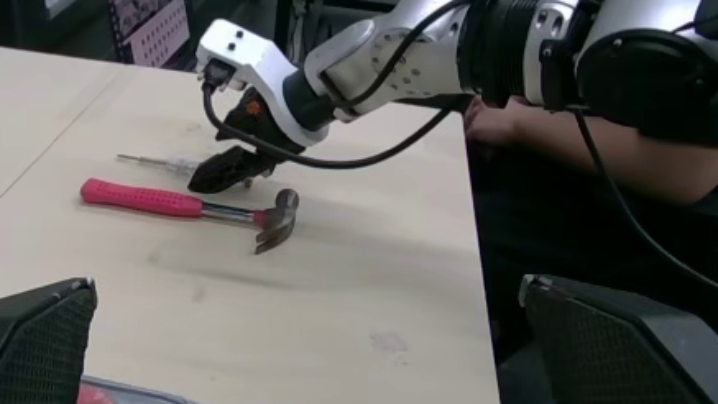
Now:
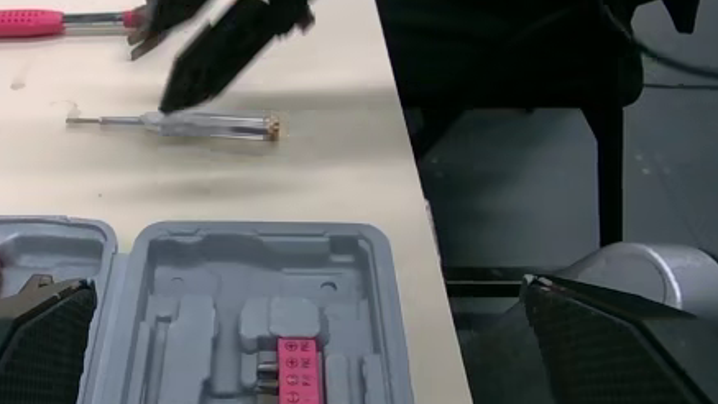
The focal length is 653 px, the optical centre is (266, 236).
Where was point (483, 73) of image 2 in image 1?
hidden
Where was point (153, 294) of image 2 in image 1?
out of view
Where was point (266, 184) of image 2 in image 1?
[362, 401]
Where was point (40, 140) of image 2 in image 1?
[167, 315]
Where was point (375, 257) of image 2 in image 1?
out of view
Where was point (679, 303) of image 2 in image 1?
out of view
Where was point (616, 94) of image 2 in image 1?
hidden
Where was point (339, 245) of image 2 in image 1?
out of view
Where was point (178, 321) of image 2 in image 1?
out of view
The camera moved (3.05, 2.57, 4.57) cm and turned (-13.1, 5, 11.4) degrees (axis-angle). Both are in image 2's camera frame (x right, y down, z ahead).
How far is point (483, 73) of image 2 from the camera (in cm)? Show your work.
Match in image 1: hidden, so can't triangulate
Estimated depth: about 85.4 cm
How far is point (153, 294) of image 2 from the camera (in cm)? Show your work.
Match in image 1: out of view, so can't triangulate
Estimated depth: about 28.6 cm
